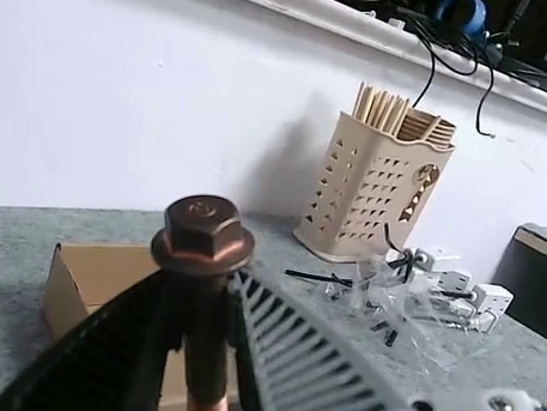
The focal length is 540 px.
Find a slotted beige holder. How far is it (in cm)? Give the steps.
Pixel: (375, 185)
Endpoints: (344, 262), (394, 138)
Size in the image = √((394 − 344)² + (262 − 138)²) = 134 px
True size ≈ 15.4 cm
Distance = focal length × true size ÷ size in the image = 540 × 15.4 ÷ 134 = 62.1 cm
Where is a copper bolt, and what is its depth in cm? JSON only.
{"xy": [201, 243], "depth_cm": 11.3}
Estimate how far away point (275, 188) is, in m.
0.691
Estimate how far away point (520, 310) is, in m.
1.163
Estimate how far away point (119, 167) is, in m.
0.549
